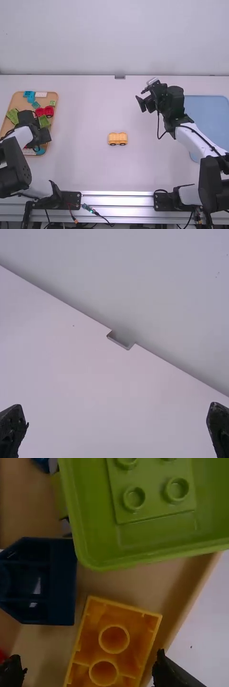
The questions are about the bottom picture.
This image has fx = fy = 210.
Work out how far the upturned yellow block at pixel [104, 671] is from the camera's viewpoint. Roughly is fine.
10 centimetres
